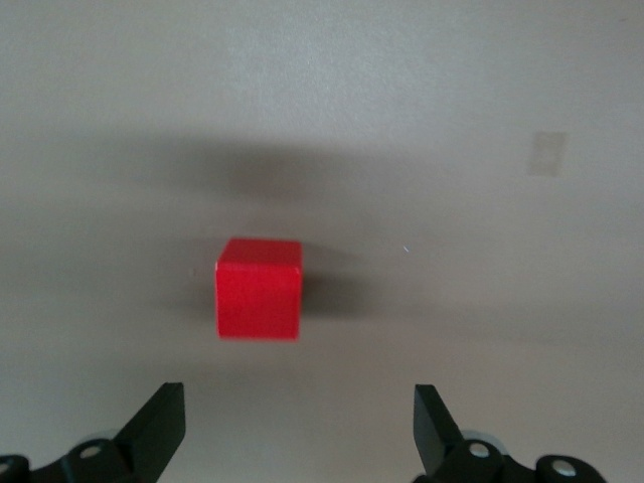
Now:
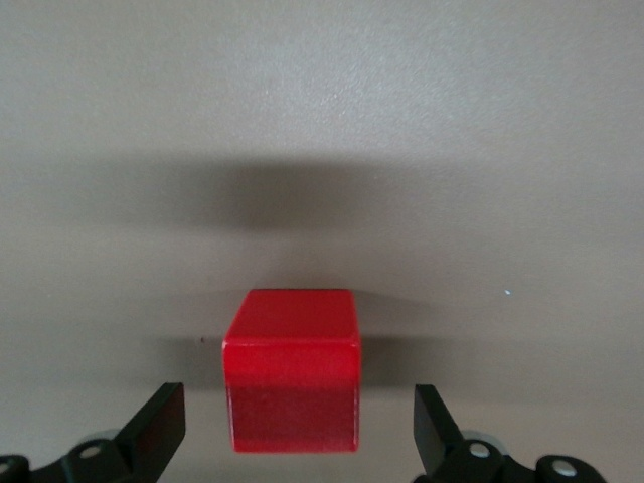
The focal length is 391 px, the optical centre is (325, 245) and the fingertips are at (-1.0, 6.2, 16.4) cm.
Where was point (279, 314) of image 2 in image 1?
[251, 252]
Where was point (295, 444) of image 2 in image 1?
[259, 334]
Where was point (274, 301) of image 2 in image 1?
[248, 245]
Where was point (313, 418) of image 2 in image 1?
[271, 316]
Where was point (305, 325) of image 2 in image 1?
[268, 258]
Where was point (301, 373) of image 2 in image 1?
[265, 289]
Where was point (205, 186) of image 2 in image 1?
[199, 157]
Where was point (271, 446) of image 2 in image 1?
[243, 334]
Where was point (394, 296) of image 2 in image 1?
[331, 246]
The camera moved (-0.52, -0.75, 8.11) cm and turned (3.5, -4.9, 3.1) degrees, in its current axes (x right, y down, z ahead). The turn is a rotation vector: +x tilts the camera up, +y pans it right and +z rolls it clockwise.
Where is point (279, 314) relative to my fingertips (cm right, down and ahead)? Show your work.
Same point in image 1: (251, 252)
Lens distortion: small
Corrected for the turn = (251, 252) rotated by (-3.5, 4.9, -3.1) degrees = (286, 279)
Shift in y = 279 − 314 = -35 px
Pixels from centre = 279 − 245 = 34 px
Depth = (focal length × move down − pixels from centre × move ahead) ÷ shift = (391 × (-0.75) − 34 × 8.11) ÷ (-35) = (-293.25 − 275.74) ÷ (-35) = -568.99 ÷ (-35) = 16.3 cm
Right of the camera = (x − centre x) × depth ÷ focal length = (279 − 325) × 16.3 ÷ 391 = -1.9 cm
Down from the camera = (y − centre y) × depth ÷ focal length = (314 − 245) × 16.3 ÷ 391 = 2.9 cm
From the fingertips = (right, down, depth) − fingertips = (-1.9, 2.9, 16.3) − (-1.0, 6.2, 16.4) = (-0.9, -3.3, -0.1) cm
Would the fingertips close on that exact spot? no
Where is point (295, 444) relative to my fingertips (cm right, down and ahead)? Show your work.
Same point in image 1: (259, 334)
Lens distortion: small
Corrected for the turn = (259, 334) rotated by (-3.5, 4.9, -3.1) degrees = (298, 361)
Shift in y = 361 − 444 = -83 px
Pixels from centre = 361 − 245 = 116 px
Depth = (focal length × move down − pixels from centre × move ahead) ÷ shift = (391 × (-0.75) − 116 × 8.11) ÷ (-83) = (-293.25 − 940.76) ÷ (-83) = -1234.01 ÷ (-83) = 14.9 cm
Right of the camera = (x − centre x) × depth ÷ focal length = (295 − 325) × 14.9 ÷ 391 = -1.1 cm
Down from the camera = (y − centre y) × depth ÷ focal length = (444 − 245) × 14.9 ÷ 391 = 7.6 cm
From the fingertips = (right, down, depth) − fingertips = (-1.1, 7.6, 14.9) − (-1.0, 6.2, 16.4) = (-0.1, 1.4, -1.5) cm
Would the fingertips close on that exact spot? maybe
